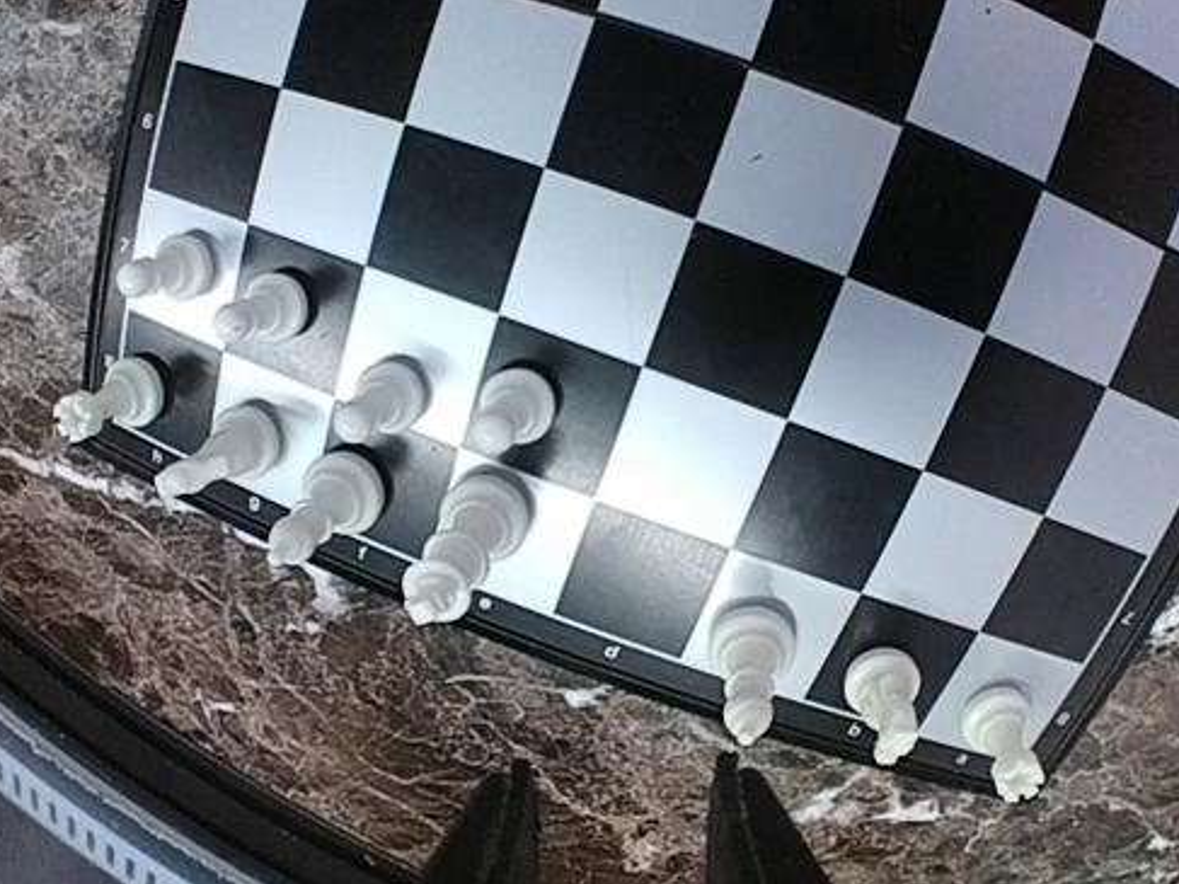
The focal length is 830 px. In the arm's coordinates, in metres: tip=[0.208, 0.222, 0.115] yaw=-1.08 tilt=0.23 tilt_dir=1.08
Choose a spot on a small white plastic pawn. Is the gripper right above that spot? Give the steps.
Small white plastic pawn: at (182, 272)
Spot straight below the gripper: (674, 523)
Error right in the picture ≈ -0.110 m
Error up in the picture ≈ 0.057 m
Picture right, in the arm's axes = (cos(yaw), sin(yaw)) = (cos(-1.08), sin(-1.08)) = (0.471, -0.882)
Picture up, in the arm's axes = (-sin(yaw), cos(yaw)) = (0.882, 0.471)
Move = error right × picture right + error up × picture up = -0.110 × (0.471, -0.882) + 0.057 × (0.882, 0.471) = (-0.002, 0.124) m
New position = tip + move = (0.208, 0.222) + (-0.002, 0.124) = (0.206, 0.346) m
Distance to move = √((-0.002)² + 0.124²) = 0.124 m
Lined up (within 0.02 m)? 0.124 ≥ 0.02, so no
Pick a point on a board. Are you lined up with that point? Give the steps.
Board: at (892, 153)
Spot straight below the gripper: (674, 523)
Error right in the picture ≈ 0.042 m
Error up in the picture ≈ 0.078 m
Picture right, in the arm's axes = (cos(yaw), sin(yaw)) = (cos(-1.08), sin(-1.08)) = (0.471, -0.882)
Picture up, in the arm's axes = (-sin(yaw), cos(yaw)) = (0.882, 0.471)
Move = error right × picture right + error up × picture up = 0.042 × (0.471, -0.882) + 0.078 × (0.882, 0.471) = (0.089, 0.000) m
New position = tip + move = (0.208, 0.222) + (0.089, 0.000) = (0.297, 0.222) m
Distance to move = √(0.089² + 0.000²) = 0.089 m
Lined up (within 0.02 m)? 0.089 ≥ 0.02, so no
